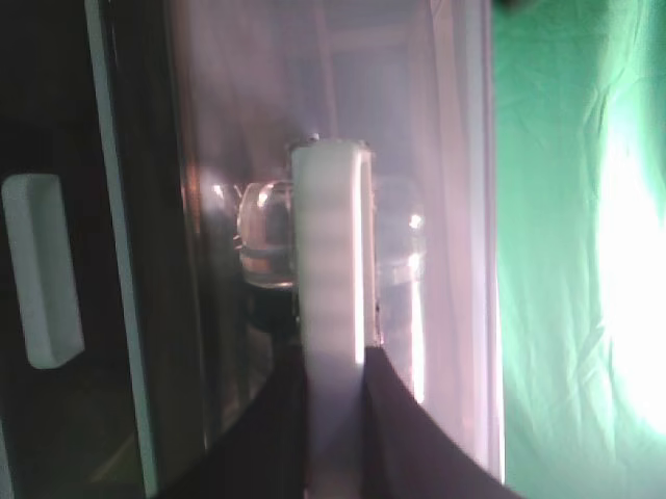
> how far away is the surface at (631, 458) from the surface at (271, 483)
567 millimeters
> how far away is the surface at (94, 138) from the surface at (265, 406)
298 millimeters
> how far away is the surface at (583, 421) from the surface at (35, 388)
479 millimeters
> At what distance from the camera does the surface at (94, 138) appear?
332 millimeters
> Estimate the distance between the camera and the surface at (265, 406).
87 millimeters
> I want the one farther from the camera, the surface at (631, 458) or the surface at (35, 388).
the surface at (631, 458)
